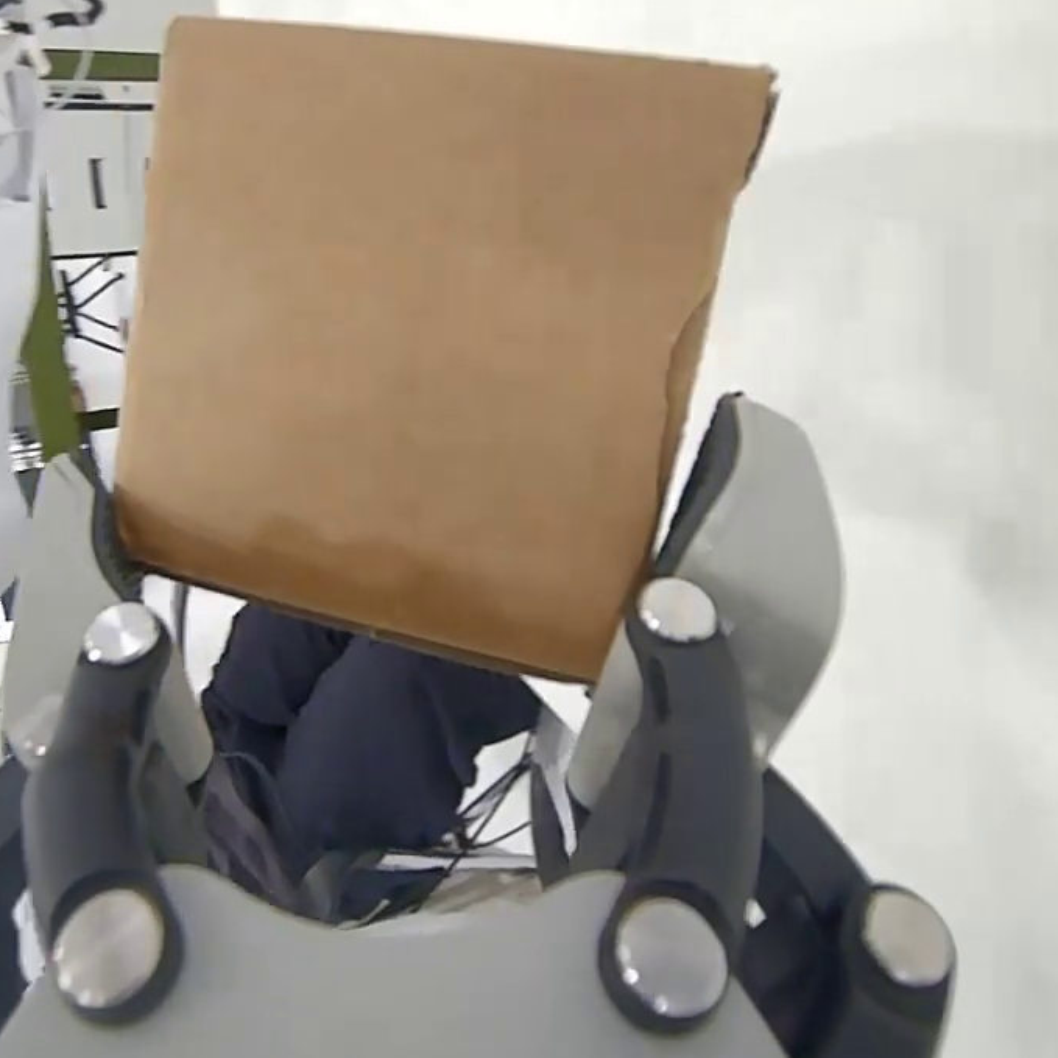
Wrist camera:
How wide is the carton, so I know how far to open the claw? Answer: Approximately 80 millimeters
